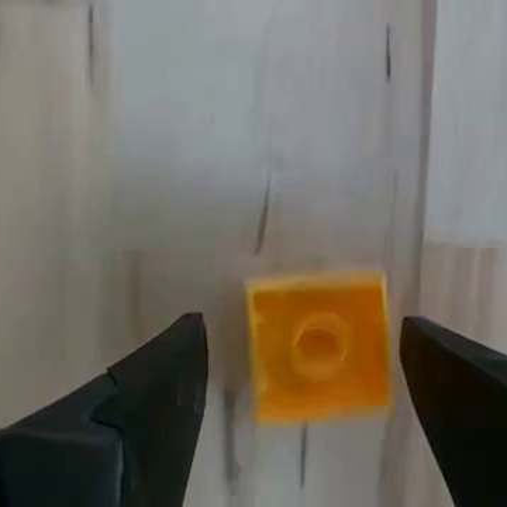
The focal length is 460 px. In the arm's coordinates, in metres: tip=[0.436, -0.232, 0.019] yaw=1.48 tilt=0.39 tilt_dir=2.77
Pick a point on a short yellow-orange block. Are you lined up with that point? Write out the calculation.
Short yellow-orange block: pixel (318, 323)
Spot straight below the gripper: (311, 333)
Gap right in the image ≈ 0.001 m
Gap up in the image ≈ 0.003 m
Image right, in the arm's axes = (cos(yaw), sin(yaw)) = (cos(1.48), sin(1.48)) = (0.091, 0.996)
Image up, in the arm's axes = (-sin(yaw), cos(yaw)) = (-0.996, 0.091)
Move = gap right · image right + gap up · image up = 0.001 · (0.091, 0.996) + 0.003 · (-0.996, 0.091) = (-0.003, 0.001) m
Goal = tip + move = (0.436, -0.232) + (-0.003, 0.001) = (0.433, -0.231) m
Length of the move = √((-0.003)² + 0.001²) = 0.003 m
Lined up (within 0.02 m)? 0.003 < 0.02, so yes
